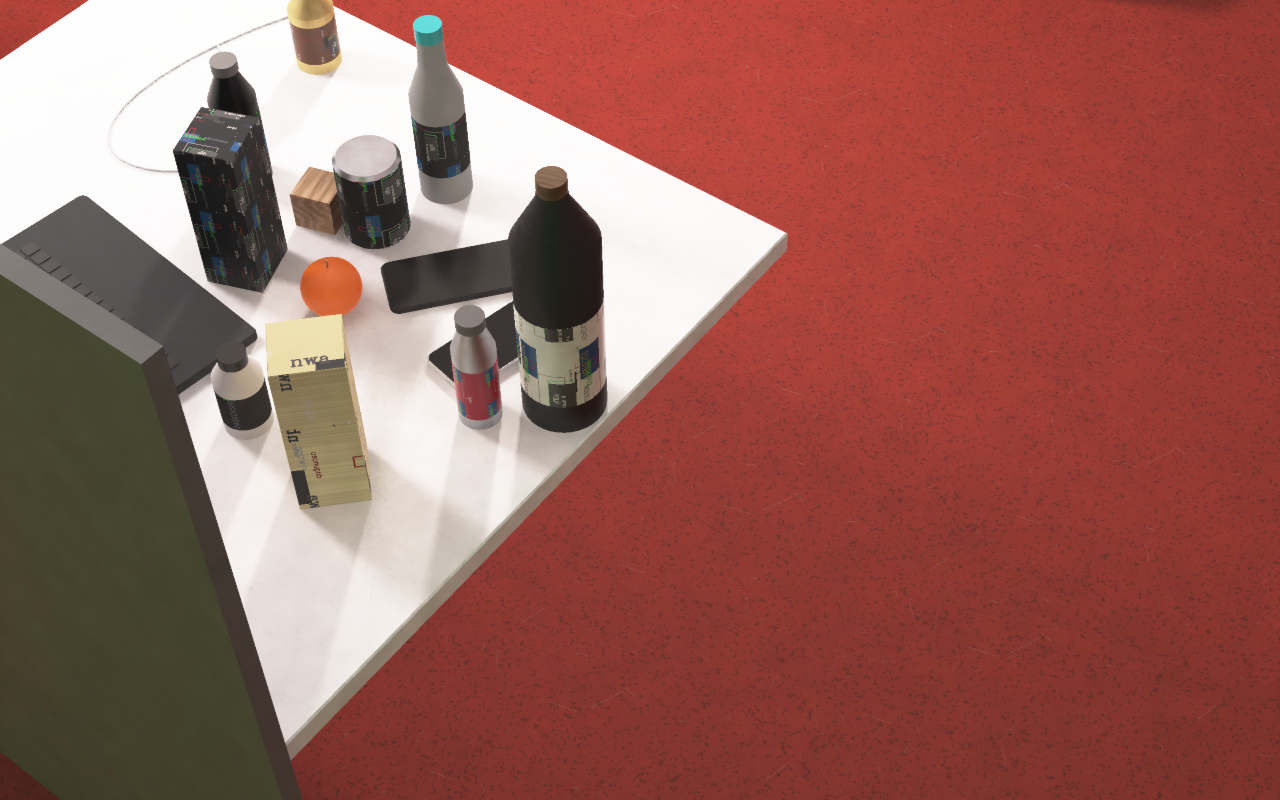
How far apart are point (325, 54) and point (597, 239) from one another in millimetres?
663

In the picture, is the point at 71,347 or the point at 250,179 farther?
the point at 250,179

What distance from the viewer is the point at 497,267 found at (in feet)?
6.634

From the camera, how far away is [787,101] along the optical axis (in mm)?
3121

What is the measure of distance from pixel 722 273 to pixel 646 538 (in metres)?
0.615

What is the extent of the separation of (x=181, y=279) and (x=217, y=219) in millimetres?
107

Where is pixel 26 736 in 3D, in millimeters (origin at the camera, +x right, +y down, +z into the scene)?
(-721, 395, 2180)

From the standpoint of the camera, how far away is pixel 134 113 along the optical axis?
220.4 cm

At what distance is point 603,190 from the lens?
2.111 meters

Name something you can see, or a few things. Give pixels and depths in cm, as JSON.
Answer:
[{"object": "can", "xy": [371, 191], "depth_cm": 198.1}, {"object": "phone", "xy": [447, 277], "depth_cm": 201.3}]

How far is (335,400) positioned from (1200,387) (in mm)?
1483

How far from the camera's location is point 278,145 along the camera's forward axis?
2165mm

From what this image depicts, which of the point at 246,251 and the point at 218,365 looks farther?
the point at 246,251

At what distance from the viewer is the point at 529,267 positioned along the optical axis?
5.603 feet

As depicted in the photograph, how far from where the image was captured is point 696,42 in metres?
3.224

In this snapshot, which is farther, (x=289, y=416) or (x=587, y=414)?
(x=587, y=414)

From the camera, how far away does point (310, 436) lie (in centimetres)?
174.0

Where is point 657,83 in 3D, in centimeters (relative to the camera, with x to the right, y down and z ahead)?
(3.0, -53.8, 315.4)
